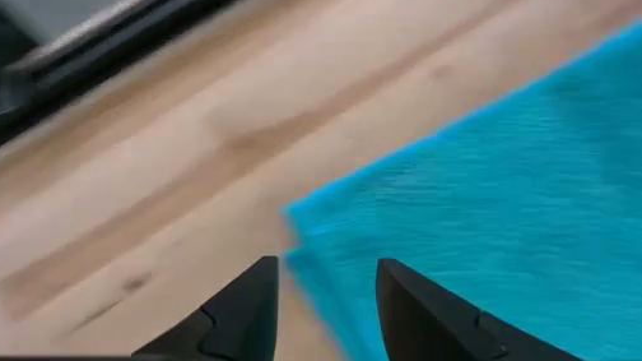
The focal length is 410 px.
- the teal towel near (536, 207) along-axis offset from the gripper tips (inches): 3.6
